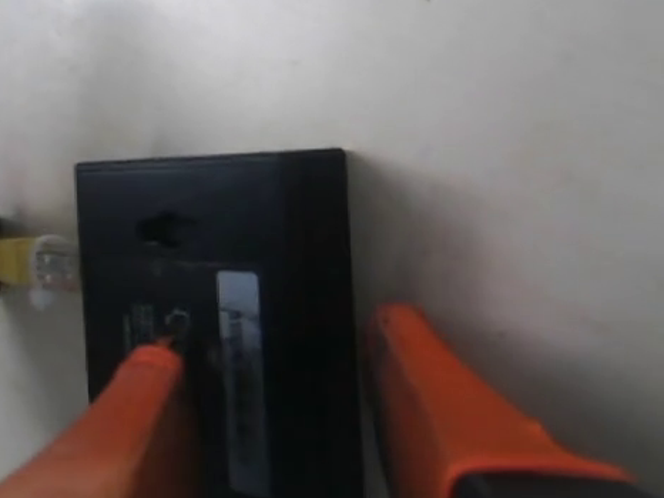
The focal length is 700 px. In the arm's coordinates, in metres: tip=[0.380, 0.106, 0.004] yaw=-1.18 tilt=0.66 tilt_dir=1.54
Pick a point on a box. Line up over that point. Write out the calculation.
Box: pixel (255, 227)
Going straight down, the gripper lands at: (307, 369)
Error right in the image ≈ -0.009 m
Error up in the image ≈ 0.024 m
Image right, in the arm's axes = (cos(yaw), sin(yaw)) = (cos(-1.18), sin(-1.18)) = (0.381, -0.925)
Image up, in the arm's axes = (-sin(yaw), cos(yaw)) = (0.925, 0.381)
Move = error right · image right + error up · image up = -0.009 · (0.381, -0.925) + 0.024 · (0.925, 0.381) = (0.019, 0.017) m
Target = tip + move = (0.380, 0.106) + (0.019, 0.017) = (0.399, 0.123) m
Distance to move = √(0.019² + 0.017²) = 0.025 m
Already lined up (within 0.02 m)? 0.025 ≥ 0.02, so no
